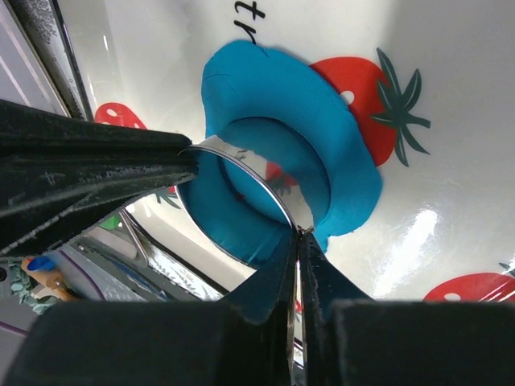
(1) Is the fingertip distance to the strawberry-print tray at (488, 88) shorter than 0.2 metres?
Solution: Yes.
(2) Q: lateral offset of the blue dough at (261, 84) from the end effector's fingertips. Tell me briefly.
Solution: Best guess: 0.016 metres left.
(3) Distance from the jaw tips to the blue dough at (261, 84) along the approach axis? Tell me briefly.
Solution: The blue dough at (261, 84): 0.049 metres.
